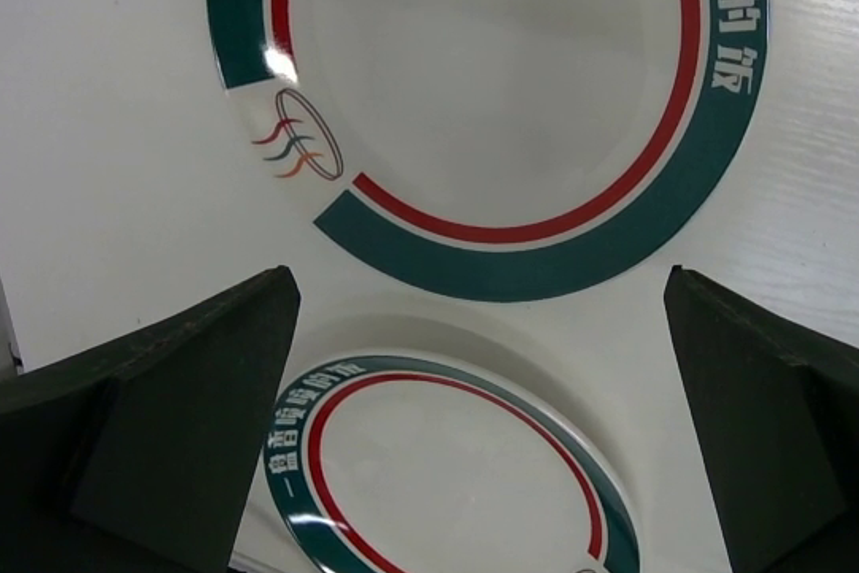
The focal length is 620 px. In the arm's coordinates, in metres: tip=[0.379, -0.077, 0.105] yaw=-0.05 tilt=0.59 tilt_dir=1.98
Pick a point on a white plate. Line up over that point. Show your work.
White plate: pixel (485, 30)
Going straight down, the gripper lands at: (558, 171)
Error right in the picture ≈ -0.028 m
Error up in the picture ≈ 0.051 m
Picture right, in the arm's axes = (cos(yaw), sin(yaw)) = (cos(-0.05), sin(-0.05)) = (0.999, -0.050)
Picture up, in the arm's axes = (-sin(yaw), cos(yaw)) = (0.050, 0.999)
Move = error right · picture right + error up · picture up = -0.028 · (0.999, -0.050) + 0.051 · (0.050, 0.999) = (-0.025, 0.052) m
Target = tip + move = (0.379, -0.077) + (-0.025, 0.052) = (0.354, -0.025) m
Distance to move = √((-0.025)² + 0.052²) = 0.058 m
Lined up already (within 0.02 m)? 0.058 ≥ 0.02, so no
